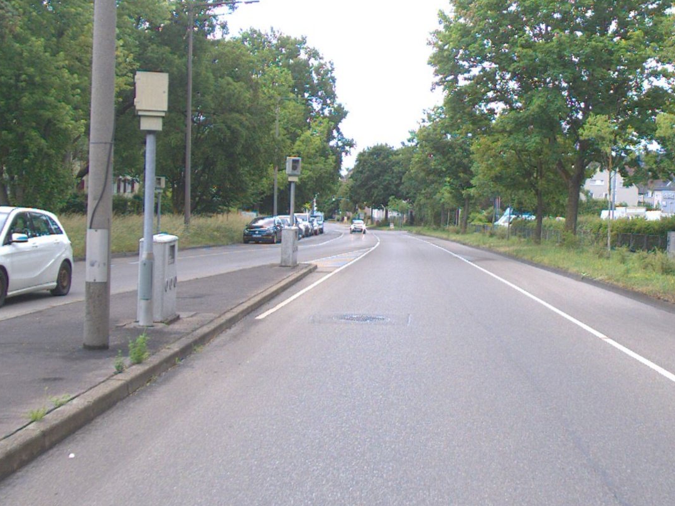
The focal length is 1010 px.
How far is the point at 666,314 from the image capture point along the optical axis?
16283 millimetres

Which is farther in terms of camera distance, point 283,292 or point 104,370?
point 283,292

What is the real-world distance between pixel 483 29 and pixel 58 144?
16.7 metres

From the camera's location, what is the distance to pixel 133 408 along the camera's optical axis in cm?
825

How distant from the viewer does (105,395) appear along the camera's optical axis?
8018mm

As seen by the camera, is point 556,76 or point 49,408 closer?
point 49,408

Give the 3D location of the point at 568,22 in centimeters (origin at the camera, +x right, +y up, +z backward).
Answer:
(879, 840, -3783)

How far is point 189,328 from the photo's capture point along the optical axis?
12.5 meters

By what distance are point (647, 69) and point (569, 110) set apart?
3.78 metres

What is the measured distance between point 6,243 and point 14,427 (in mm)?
10563

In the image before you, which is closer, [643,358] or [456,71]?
[643,358]

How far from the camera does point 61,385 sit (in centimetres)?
833

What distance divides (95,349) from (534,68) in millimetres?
33532

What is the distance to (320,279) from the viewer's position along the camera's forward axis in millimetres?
23654

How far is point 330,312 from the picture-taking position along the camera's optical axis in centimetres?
1558

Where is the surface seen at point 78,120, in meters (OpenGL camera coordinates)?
(-8.77, 4.32, -35.55)

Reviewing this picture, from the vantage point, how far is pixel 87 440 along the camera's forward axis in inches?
280

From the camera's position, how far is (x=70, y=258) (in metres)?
19.0

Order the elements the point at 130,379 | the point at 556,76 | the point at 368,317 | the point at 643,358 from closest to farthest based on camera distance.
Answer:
the point at 130,379, the point at 643,358, the point at 368,317, the point at 556,76

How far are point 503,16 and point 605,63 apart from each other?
543 centimetres

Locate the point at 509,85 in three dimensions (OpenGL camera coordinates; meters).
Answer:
(8.24, 7.66, -47.91)

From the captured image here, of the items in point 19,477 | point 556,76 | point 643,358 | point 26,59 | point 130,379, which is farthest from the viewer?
point 556,76

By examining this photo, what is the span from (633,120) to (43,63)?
21.8m
